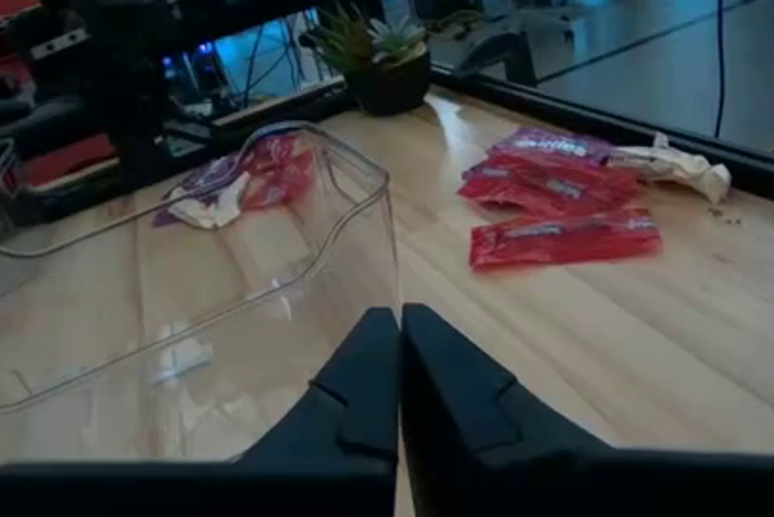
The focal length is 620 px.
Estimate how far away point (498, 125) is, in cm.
57.7
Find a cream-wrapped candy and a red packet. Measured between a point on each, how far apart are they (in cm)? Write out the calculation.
Cream-wrapped candy: at (662, 164), depth ≈ 39.8 cm
Red packet: at (603, 235), depth ≈ 36.5 cm
Offset in the image plane ≈ 7.1 cm
Depth offset = 39.8 - 36.5 = 3.3 cm
Straight-line distance = √(offset in the image plane² + depth offset²) = √(7.1² + 3.3²) = 7.8 cm
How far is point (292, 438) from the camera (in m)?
0.06
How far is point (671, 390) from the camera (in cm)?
26.4
